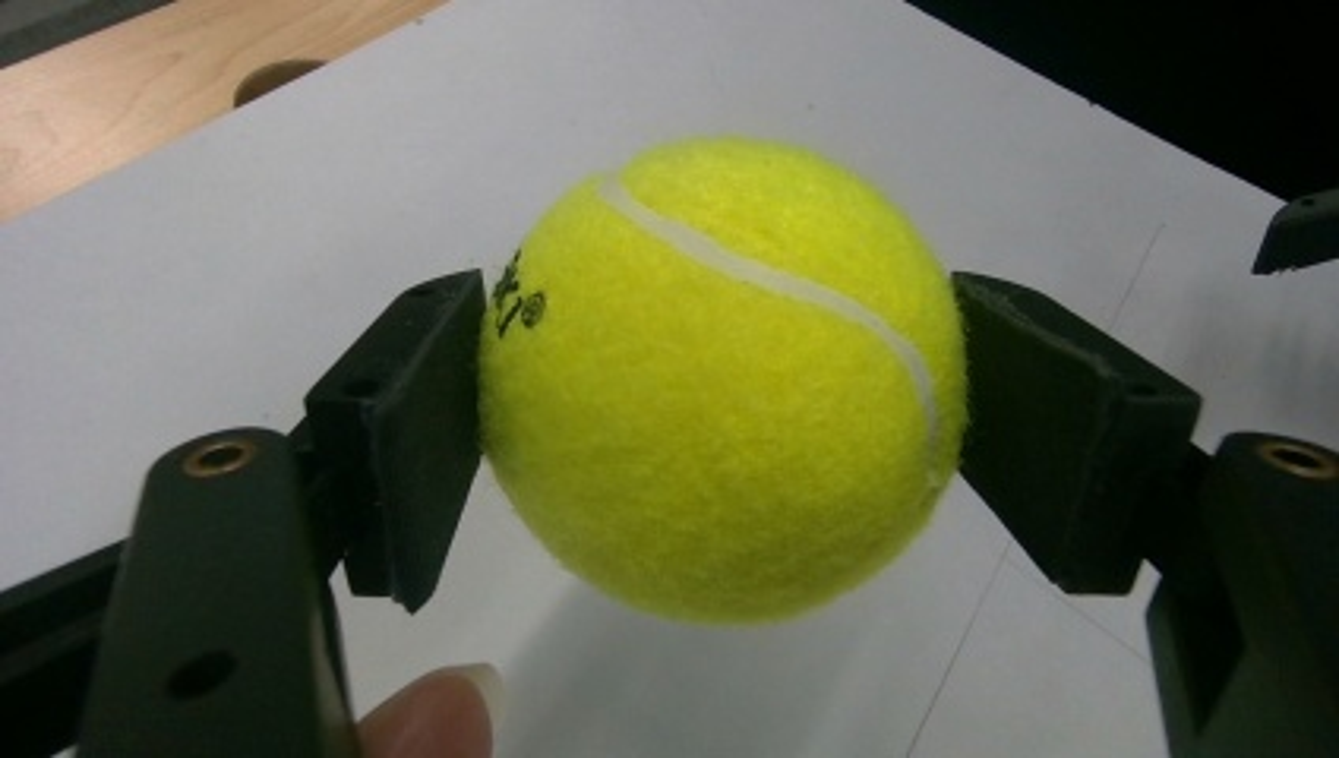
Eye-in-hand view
Could you tell me the width of the tennis ball at <718, 380>?
A) 0.043 metres
B) 0.067 metres
Answer:
B
